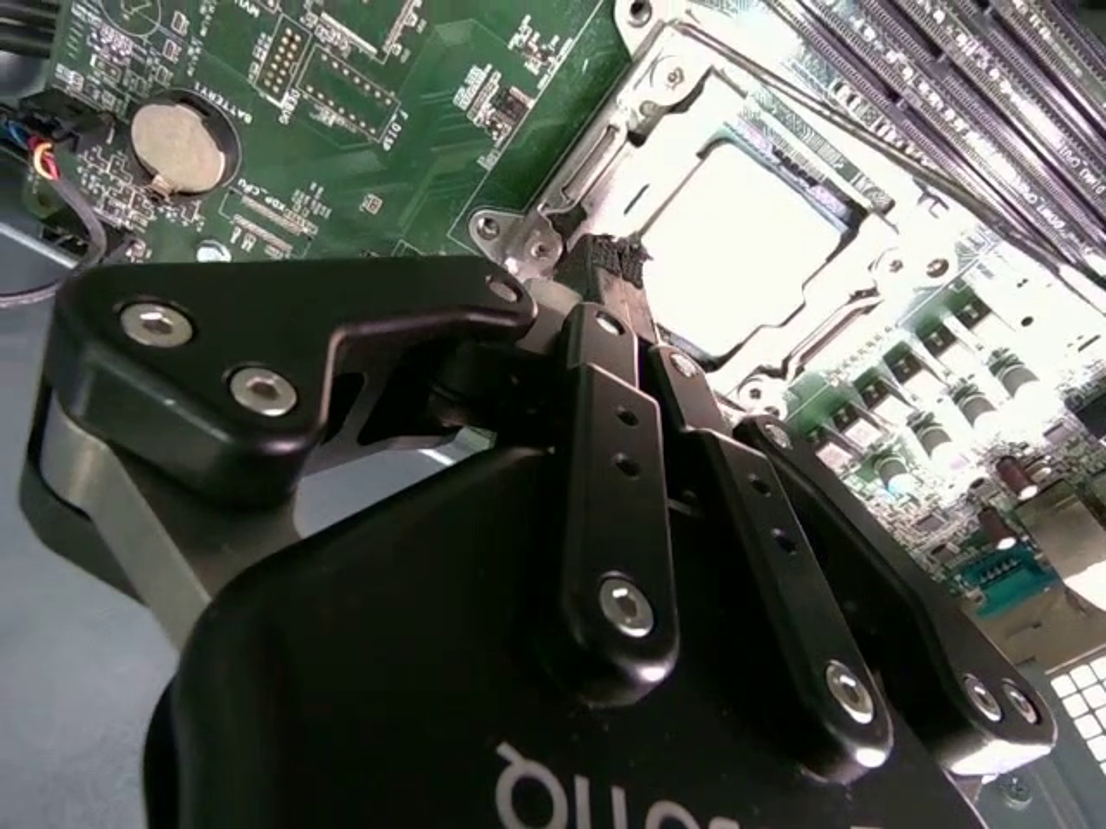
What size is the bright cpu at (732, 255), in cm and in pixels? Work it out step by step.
Real size ≈ 4.2 cm
Endpoints: (675, 331), (786, 186)
Size in pixels = √((786 - 675)² + (331 - 186)²) = 183 px
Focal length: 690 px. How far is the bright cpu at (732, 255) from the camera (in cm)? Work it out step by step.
Distance = focal length × real size / size in pixels = 690 × 4.2 / 183 = 15.8 cm
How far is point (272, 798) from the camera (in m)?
0.048
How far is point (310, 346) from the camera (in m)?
0.083
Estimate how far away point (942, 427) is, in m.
0.196
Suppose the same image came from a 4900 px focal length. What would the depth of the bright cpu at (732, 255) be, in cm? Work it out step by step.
Distance = focal length × real size / size in pixels = 4900 × 4.2 / 183 = 112.5 cm
